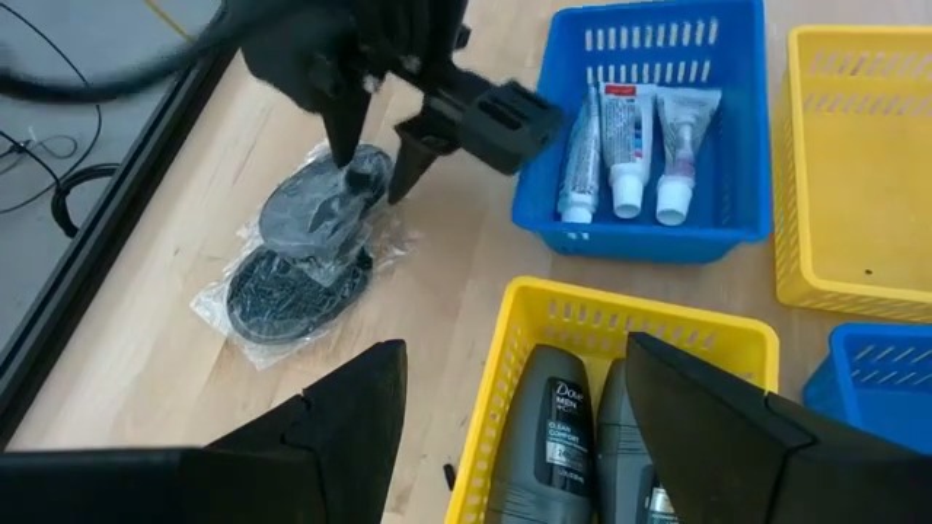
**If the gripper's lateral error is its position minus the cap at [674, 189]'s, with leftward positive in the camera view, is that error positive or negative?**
positive

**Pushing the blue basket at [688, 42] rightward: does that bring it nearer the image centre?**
no

